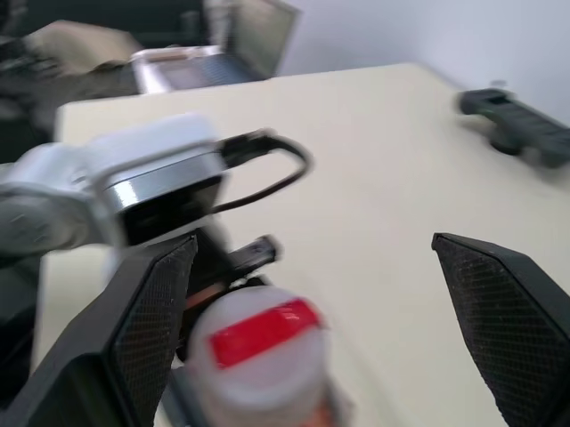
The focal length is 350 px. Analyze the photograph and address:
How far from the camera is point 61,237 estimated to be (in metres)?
0.22

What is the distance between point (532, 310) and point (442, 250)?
0.04 metres

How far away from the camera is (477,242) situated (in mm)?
90

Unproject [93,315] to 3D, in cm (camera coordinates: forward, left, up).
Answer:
(6.3, 3.4, -1.8)

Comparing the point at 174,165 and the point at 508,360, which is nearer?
the point at 508,360

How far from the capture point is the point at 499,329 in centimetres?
7.3

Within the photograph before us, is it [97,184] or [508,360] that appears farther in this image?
[97,184]

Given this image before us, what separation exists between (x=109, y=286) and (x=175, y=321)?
2.1 cm

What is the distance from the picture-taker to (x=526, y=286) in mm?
67

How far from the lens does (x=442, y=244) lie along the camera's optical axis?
10.1cm

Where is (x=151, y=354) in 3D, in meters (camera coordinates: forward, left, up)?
(0.070, 0.026, -0.028)

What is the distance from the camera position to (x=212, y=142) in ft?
0.45

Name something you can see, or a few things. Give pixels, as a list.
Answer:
- cap (263,334)

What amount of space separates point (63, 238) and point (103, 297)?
0.622 ft

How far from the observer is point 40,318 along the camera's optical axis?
0.31m

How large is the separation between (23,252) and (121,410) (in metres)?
0.21

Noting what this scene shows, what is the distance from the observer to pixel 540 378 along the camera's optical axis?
6.2 cm

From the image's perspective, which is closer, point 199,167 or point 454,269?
point 454,269
